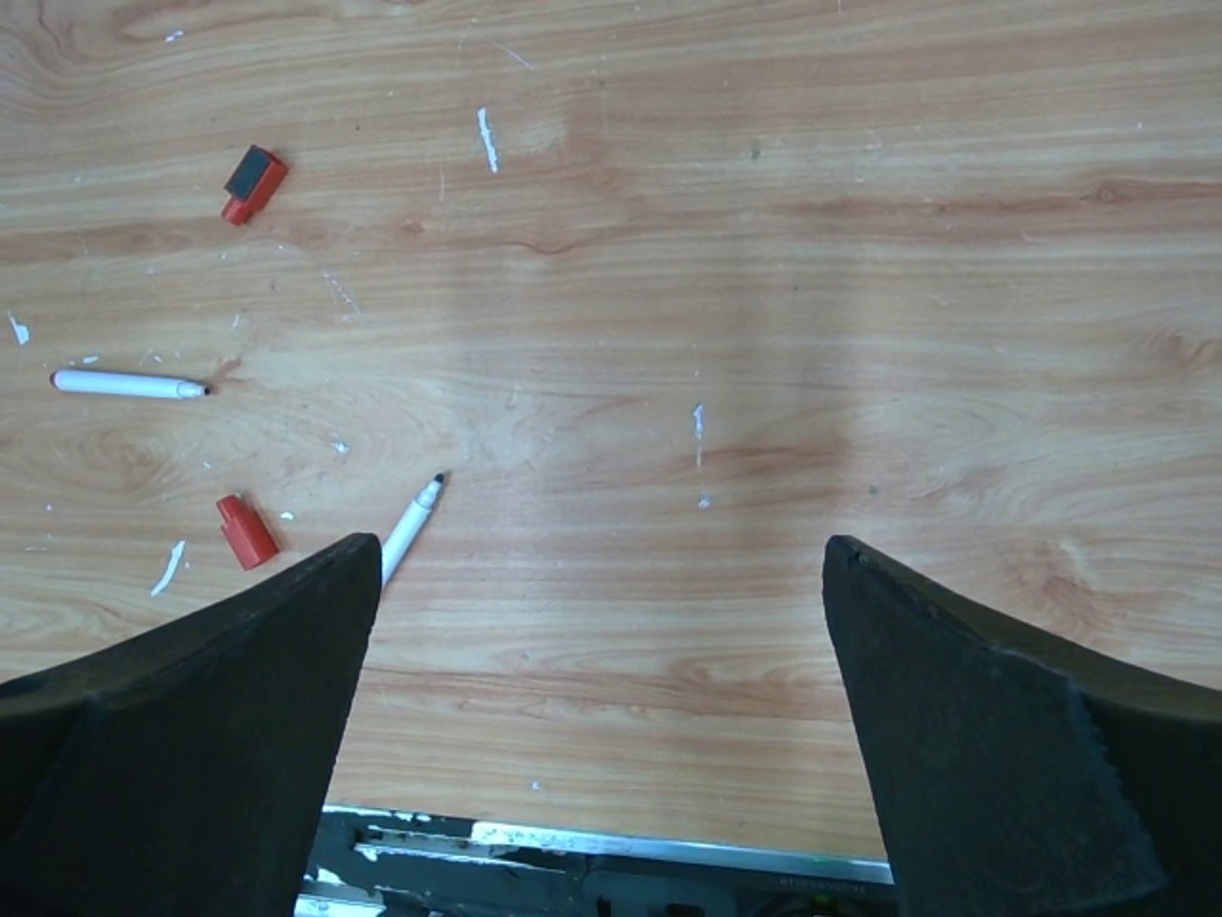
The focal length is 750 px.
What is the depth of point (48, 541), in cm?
36.6
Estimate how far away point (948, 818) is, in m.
0.10
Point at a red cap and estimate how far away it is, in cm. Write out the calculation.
Location: (243, 530)
Opposite edges: (225, 496), (263, 563)
Size in pixels = √((263 − 225)² + (563 − 496)²) = 77 px
True size ≈ 3.5 cm
Distance from the camera = focal length × true size / size in pixels = 750 × 3.5 / 77 = 34.1 cm
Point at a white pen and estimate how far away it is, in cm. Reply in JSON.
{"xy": [69, 381], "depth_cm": 34.5}
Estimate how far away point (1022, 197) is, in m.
0.26
